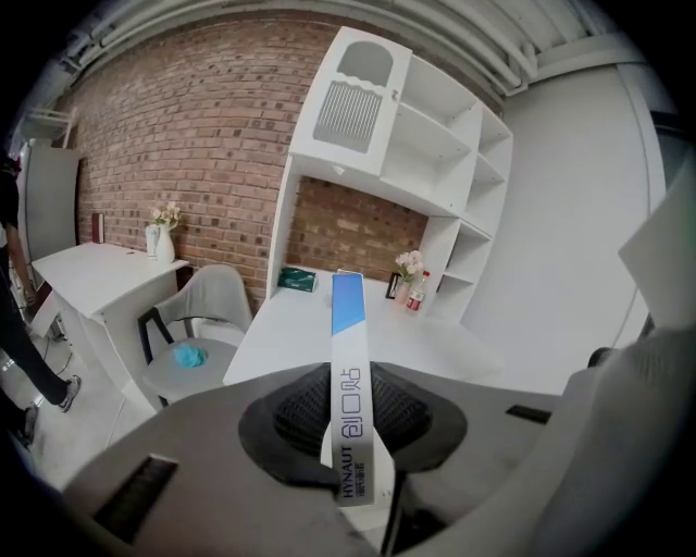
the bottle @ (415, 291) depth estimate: 77.4 centimeters
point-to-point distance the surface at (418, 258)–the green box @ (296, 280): 60.9 centimeters
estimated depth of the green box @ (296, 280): 73.9 centimeters
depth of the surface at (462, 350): 58.7 centimeters
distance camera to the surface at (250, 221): 77.8 centimeters
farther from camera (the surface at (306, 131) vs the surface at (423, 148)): The surface at (423, 148)
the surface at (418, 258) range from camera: 79.2 centimeters
